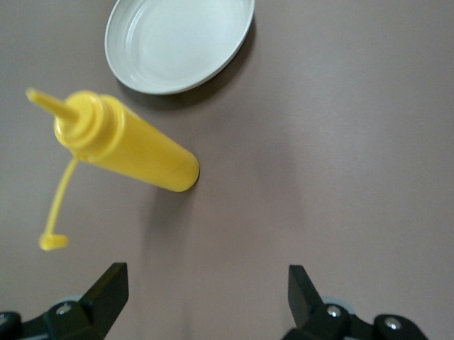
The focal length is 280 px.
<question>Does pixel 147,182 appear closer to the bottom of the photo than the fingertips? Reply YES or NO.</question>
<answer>NO</answer>
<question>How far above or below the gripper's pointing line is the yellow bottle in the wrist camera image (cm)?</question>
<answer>up: 8 centimetres</answer>
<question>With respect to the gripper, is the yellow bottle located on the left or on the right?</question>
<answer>left</answer>
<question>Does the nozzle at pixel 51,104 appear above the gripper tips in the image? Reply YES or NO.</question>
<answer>YES</answer>
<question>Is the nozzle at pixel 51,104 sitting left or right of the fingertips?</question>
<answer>left</answer>
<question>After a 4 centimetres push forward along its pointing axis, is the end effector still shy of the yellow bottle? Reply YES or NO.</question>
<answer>NO</answer>
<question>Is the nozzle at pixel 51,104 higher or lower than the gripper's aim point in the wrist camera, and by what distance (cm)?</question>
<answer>up: 10 centimetres</answer>
